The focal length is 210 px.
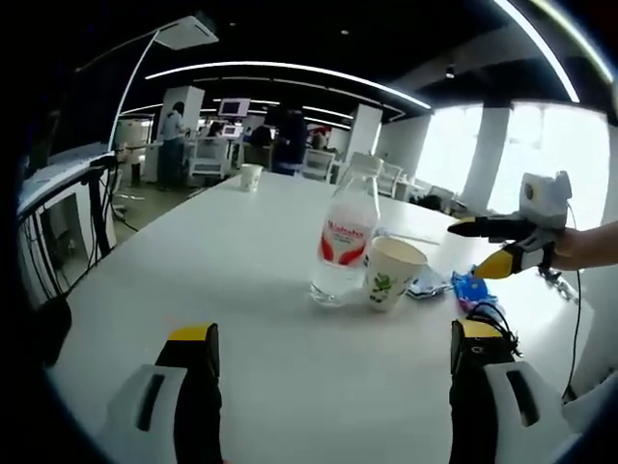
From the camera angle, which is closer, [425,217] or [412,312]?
[412,312]

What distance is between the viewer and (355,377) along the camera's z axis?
0.156m

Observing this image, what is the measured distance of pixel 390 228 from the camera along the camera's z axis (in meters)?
0.589

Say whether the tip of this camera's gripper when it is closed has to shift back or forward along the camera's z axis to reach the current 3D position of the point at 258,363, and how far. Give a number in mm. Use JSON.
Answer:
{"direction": "forward", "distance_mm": 23}

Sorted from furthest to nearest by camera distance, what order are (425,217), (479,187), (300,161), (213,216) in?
(479,187)
(300,161)
(425,217)
(213,216)

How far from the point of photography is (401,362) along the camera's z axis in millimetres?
178

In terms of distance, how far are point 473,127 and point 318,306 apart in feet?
12.930

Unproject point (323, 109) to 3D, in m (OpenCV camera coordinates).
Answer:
(-0.103, -3.628, 4.959)

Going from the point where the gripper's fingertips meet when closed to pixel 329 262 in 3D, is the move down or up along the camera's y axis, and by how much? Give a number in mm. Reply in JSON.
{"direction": "up", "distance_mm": 25}

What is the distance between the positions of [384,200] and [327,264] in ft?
2.871

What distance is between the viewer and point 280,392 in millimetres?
128

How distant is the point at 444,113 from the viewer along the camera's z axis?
3248mm

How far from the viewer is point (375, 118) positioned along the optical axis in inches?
189.89

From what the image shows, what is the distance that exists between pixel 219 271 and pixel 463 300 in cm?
39.9

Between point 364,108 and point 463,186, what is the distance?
3.519 metres

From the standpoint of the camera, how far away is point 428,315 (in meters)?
0.257

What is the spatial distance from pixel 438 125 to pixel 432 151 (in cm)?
65.6

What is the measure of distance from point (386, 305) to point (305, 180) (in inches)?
33.89

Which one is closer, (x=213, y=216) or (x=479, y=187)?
(x=213, y=216)

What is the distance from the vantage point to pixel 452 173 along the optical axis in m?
3.076

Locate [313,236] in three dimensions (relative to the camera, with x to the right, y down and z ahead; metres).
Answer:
(-0.029, -0.004, 0.417)

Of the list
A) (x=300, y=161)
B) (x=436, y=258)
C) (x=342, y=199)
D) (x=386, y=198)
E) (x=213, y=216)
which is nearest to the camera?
(x=342, y=199)

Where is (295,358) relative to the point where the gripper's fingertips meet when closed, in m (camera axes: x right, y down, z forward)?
(-0.027, 0.060, 0.041)

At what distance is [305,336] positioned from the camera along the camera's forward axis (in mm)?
191

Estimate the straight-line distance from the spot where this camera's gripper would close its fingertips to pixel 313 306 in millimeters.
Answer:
116

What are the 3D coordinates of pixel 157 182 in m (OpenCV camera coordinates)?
(-2.814, -0.930, 2.419)

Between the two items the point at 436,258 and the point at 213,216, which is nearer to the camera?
the point at 213,216
